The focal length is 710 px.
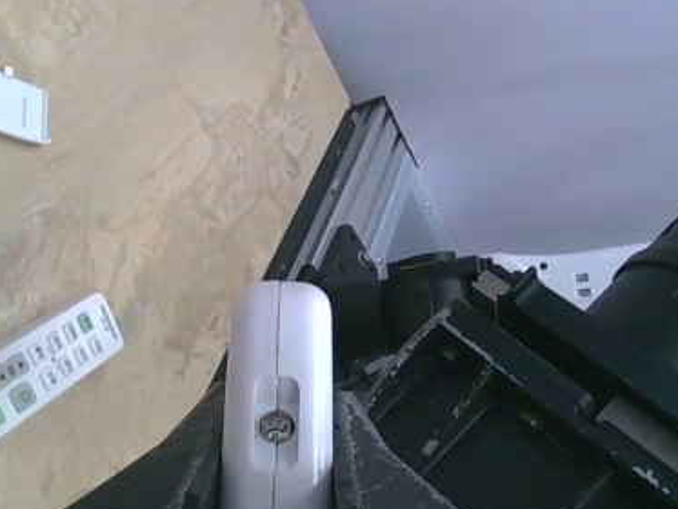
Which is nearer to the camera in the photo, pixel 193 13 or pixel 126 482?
pixel 126 482

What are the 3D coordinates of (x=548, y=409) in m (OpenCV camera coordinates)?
(0.054, 0.040, 0.183)

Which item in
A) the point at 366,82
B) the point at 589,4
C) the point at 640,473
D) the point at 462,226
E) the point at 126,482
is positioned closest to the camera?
the point at 126,482

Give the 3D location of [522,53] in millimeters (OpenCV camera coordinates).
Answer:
(178, -195, 696)

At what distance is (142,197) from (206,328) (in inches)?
3.83

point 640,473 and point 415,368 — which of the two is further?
point 415,368

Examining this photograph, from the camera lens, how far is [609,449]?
173mm

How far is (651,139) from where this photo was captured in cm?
72.2

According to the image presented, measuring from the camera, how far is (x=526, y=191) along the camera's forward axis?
2.643ft

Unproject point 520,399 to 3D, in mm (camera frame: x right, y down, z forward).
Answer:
(49, 39, 192)

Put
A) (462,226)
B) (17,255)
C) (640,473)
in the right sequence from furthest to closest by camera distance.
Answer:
(462,226), (17,255), (640,473)

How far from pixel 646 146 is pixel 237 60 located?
42.8 cm

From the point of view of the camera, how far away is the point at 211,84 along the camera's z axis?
530mm

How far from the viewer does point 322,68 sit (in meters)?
0.69

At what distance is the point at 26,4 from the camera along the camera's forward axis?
1.288ft

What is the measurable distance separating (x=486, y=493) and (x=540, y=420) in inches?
0.96

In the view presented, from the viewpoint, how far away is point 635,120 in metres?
0.71

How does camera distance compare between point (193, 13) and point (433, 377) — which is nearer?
point (433, 377)

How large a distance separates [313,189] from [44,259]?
0.987 ft

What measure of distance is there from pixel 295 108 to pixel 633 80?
1.073 feet

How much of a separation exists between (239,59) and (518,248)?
17.52 inches

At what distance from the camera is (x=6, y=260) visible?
0.35 meters

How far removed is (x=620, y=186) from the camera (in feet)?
2.52
